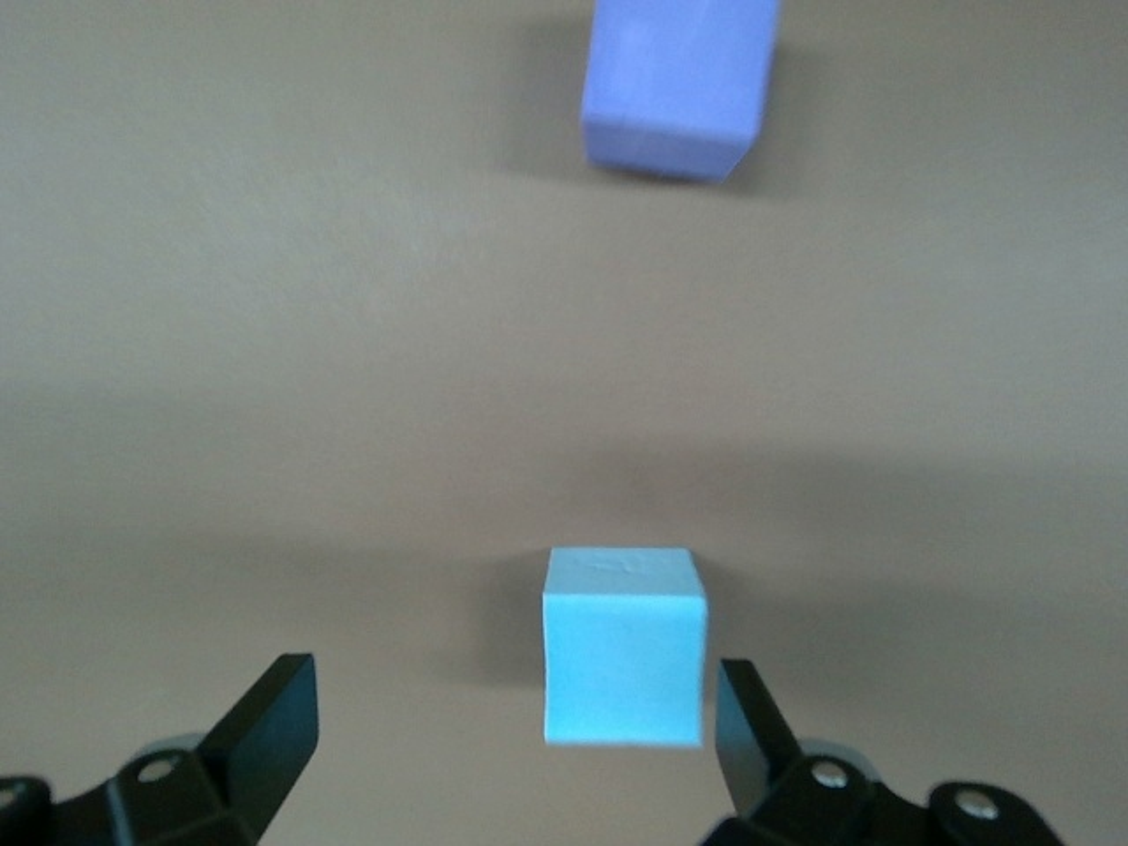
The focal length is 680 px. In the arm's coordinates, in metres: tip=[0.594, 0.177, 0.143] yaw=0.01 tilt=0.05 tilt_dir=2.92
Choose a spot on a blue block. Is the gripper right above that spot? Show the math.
Blue block: pixel (624, 608)
Going straight down, the gripper lands at: (556, 523)
Gap right in the image: about 0.028 m
Gap up in the image: about -0.016 m
Image right, in the arm's axes = (cos(yaw), sin(yaw)) = (cos(0.01), sin(0.01)) = (1.000, 0.010)
Image up, in the arm's axes = (-sin(yaw), cos(yaw)) = (-0.010, 1.000)
Move = gap right * image right + gap up * image up = 0.028 * (1.000, 0.010) + (-0.016) * (-0.010, 1.000) = (0.028, -0.016) m
New position = tip + move = (0.594, 0.177) + (0.028, -0.016) = (0.622, 0.161) m
Distance to move = sqrt(0.028^2 + (-0.016)^2) = 0.032 m
Lined up (within 0.02 m)? 0.032 >= 0.02, so no
